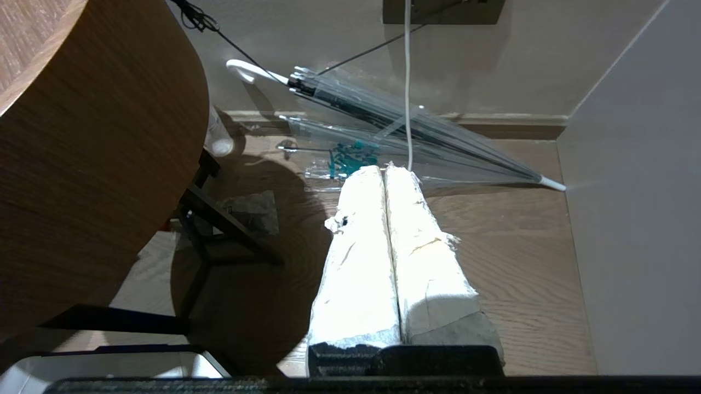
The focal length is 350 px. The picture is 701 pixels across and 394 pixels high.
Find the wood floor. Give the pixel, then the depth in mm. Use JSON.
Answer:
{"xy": [520, 273], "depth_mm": 721}

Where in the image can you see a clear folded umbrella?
[394, 131]

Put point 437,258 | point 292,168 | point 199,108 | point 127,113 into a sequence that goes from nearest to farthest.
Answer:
1. point 437,258
2. point 127,113
3. point 199,108
4. point 292,168

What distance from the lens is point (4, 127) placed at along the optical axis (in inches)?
6.89

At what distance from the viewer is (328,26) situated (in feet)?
1.86

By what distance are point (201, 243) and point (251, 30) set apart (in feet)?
1.44

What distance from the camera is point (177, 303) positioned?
0.74 meters

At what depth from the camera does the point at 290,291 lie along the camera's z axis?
736 millimetres

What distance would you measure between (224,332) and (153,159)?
1.781 feet

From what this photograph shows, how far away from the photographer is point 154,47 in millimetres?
263

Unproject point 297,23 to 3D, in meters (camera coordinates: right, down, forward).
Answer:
(-0.088, -0.286, 0.564)

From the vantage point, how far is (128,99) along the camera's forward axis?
0.24 meters

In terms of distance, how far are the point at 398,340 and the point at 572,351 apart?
779 millimetres

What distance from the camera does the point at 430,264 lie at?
0.08 meters

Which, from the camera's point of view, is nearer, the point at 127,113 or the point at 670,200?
the point at 127,113

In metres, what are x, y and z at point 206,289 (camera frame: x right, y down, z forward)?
(-0.309, 0.189, 0.745)

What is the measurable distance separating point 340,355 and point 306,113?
711mm

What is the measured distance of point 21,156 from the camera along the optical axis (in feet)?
0.62

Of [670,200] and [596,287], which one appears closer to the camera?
[670,200]
